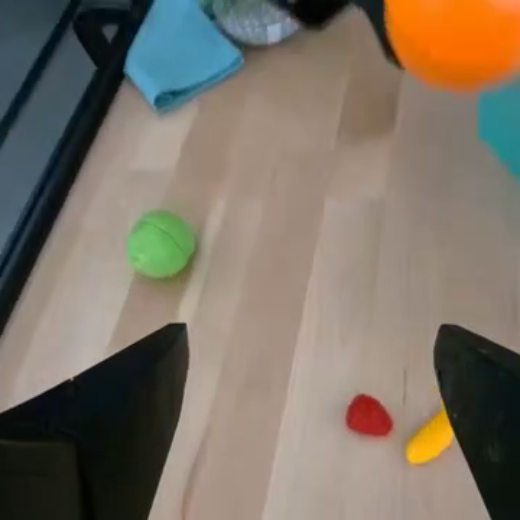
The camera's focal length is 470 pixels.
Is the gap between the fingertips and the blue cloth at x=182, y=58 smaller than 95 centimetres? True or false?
true
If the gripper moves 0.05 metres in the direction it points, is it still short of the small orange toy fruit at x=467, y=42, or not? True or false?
true
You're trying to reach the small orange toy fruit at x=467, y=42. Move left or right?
It's right for the small orange toy fruit at x=467, y=42.
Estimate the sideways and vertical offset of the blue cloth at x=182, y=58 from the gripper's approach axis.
Aligning the claw with the blue cloth at x=182, y=58 in the gripper's frame takes 10.1 centimetres to the left and 9.0 centimetres up.
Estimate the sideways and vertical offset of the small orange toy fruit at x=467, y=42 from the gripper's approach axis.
The alignment correction needed for the small orange toy fruit at x=467, y=42 in gripper coordinates is 5.2 centimetres to the right and 7.1 centimetres up.
